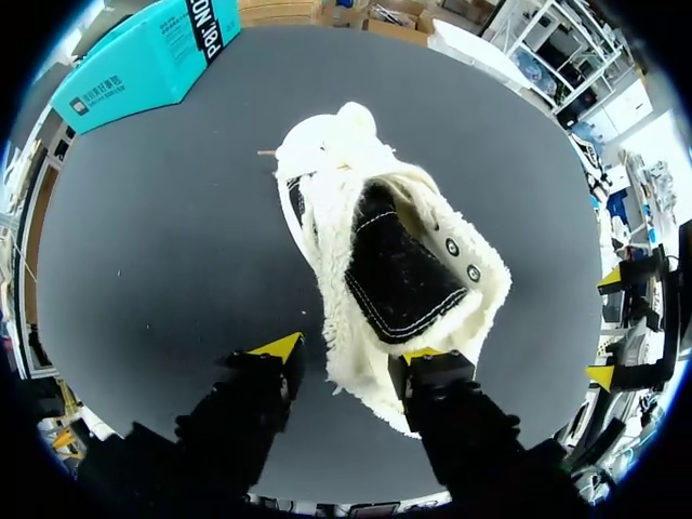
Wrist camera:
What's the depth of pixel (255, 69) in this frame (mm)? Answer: approx. 214 millimetres
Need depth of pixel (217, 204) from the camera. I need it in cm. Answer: approx. 17.6 centimetres
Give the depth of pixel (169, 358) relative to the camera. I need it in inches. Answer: approx. 5.7 inches
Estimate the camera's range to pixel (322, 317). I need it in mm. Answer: approx. 172 millimetres
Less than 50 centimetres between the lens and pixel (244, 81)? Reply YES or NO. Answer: YES
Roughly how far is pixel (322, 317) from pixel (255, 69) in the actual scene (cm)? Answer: approx. 31.9 centimetres
